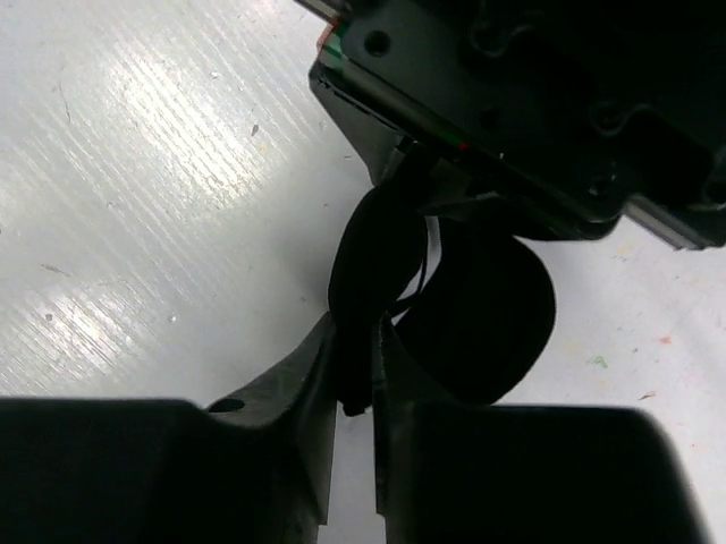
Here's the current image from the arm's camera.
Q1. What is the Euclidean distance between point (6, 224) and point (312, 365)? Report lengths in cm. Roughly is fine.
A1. 10 centimeters.

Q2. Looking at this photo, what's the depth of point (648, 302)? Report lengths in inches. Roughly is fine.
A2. 8 inches.

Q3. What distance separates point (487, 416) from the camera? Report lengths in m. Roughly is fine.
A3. 0.03 meters.

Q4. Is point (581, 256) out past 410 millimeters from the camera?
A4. No.

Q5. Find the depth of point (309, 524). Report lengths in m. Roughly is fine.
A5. 0.08 meters.

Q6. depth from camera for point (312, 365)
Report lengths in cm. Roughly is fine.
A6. 10 centimeters.

